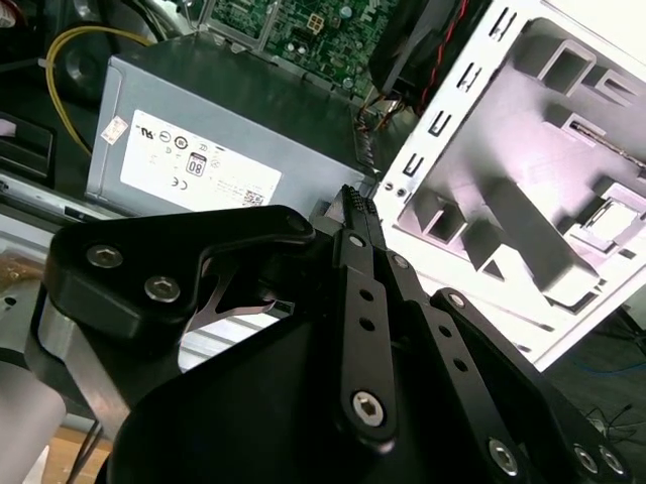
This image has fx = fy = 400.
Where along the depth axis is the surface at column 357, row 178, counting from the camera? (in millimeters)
210 millimeters
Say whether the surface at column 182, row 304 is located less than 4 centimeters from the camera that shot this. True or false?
false
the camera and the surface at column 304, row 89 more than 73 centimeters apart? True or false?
false
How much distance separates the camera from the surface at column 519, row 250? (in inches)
12.3 inches
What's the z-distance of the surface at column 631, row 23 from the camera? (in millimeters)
300 millimeters
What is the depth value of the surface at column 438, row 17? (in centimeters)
16.8 centimeters
